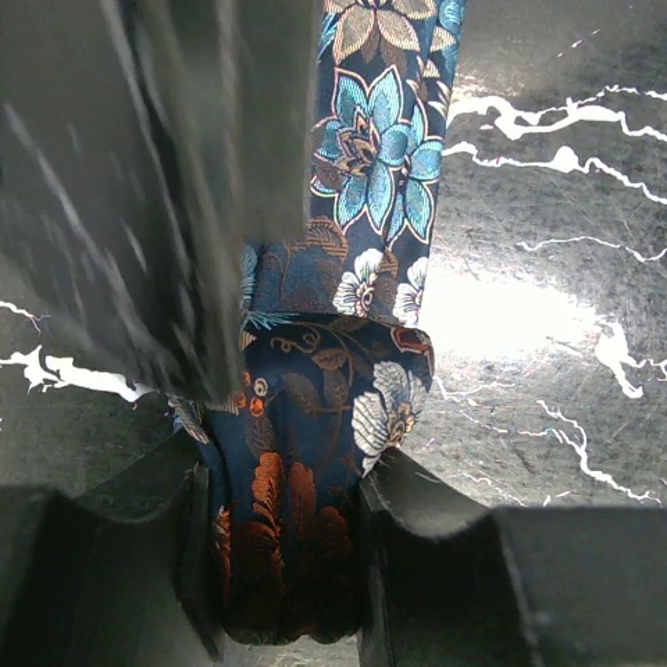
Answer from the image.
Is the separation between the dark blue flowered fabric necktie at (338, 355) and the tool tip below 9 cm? yes
